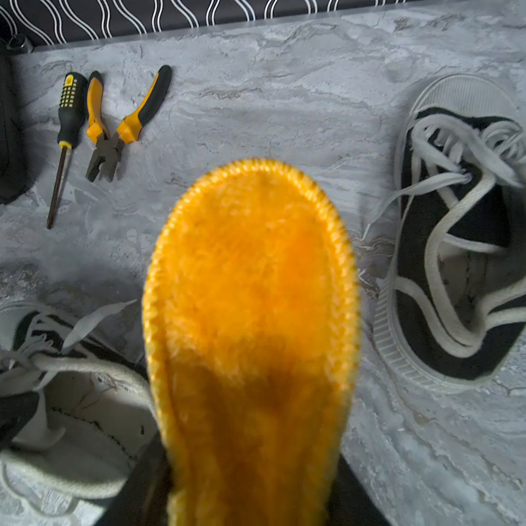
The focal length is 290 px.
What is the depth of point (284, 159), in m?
0.31
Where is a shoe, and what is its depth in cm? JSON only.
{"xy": [433, 305], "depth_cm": 17.3}
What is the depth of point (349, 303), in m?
0.07
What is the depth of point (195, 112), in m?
0.35
